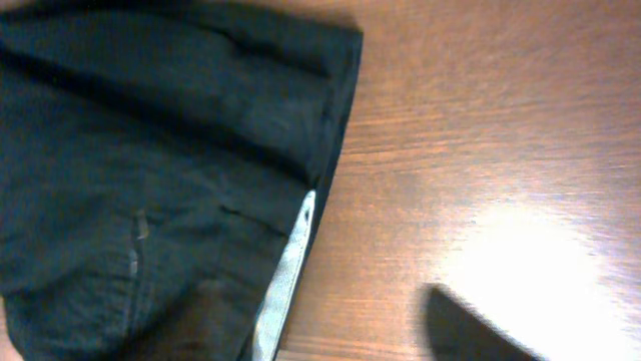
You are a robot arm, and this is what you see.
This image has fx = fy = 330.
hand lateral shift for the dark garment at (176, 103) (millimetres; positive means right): -100
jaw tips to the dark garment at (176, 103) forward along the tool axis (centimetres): 15.7
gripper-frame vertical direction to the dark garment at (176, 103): up
